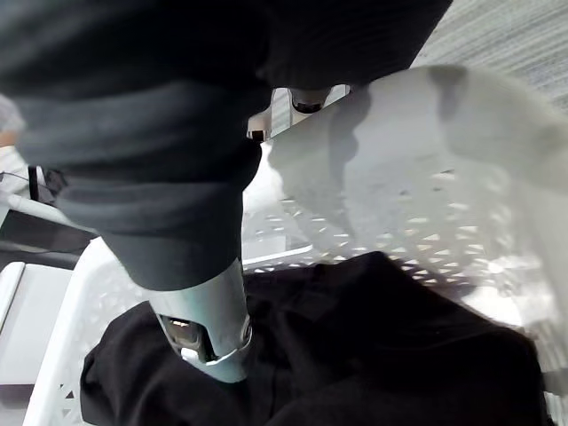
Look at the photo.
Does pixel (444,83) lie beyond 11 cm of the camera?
no
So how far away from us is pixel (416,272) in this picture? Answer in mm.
around 155 mm
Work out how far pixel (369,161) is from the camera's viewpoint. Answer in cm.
around 9.8 cm
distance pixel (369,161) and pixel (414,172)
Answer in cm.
around 1.7 cm
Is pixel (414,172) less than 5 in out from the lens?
yes
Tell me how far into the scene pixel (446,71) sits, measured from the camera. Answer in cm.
around 8.1 cm
